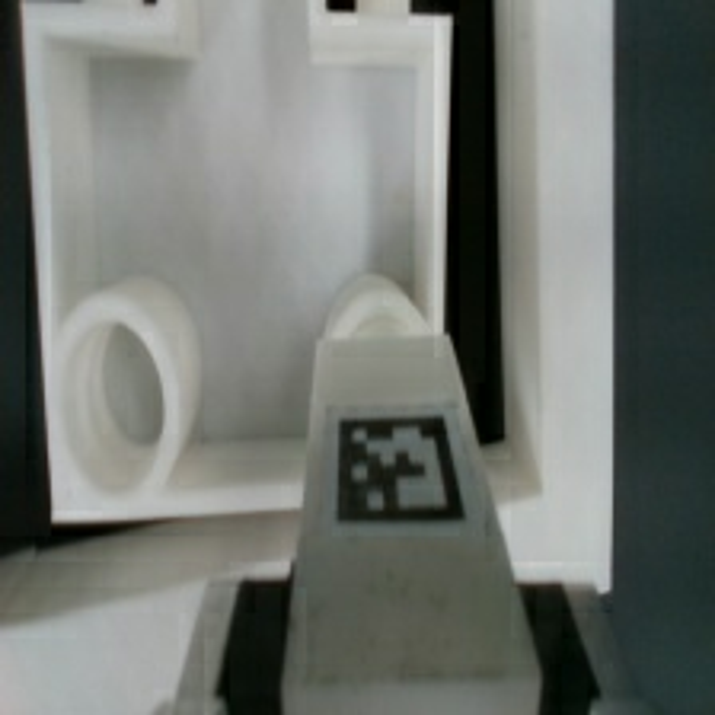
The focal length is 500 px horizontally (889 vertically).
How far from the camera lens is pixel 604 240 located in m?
0.13

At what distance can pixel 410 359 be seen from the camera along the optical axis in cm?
9.7

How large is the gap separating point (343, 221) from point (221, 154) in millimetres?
38

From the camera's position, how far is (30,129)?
0.442 ft

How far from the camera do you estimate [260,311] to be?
0.16m

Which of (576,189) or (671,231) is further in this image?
(671,231)

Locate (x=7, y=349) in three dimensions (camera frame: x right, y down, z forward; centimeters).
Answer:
(-10.8, 0.0, 15.4)

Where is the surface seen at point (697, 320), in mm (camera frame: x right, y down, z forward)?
(113, -6, 170)

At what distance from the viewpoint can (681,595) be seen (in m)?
0.18

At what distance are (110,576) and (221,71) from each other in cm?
8.7

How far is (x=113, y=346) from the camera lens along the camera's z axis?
152 millimetres

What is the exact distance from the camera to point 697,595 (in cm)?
18.0

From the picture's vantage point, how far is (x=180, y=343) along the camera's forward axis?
0.14 m

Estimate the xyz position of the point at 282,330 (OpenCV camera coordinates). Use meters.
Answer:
(-0.025, -0.004, 0.158)

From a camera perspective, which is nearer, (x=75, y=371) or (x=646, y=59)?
(x=75, y=371)

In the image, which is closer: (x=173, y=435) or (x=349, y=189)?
(x=173, y=435)

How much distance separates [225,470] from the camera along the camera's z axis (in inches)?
5.82

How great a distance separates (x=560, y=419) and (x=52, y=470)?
0.14 metres

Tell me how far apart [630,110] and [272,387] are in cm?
12.4

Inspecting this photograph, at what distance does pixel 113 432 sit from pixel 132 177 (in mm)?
43

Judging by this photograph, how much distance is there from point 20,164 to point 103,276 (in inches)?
1.17
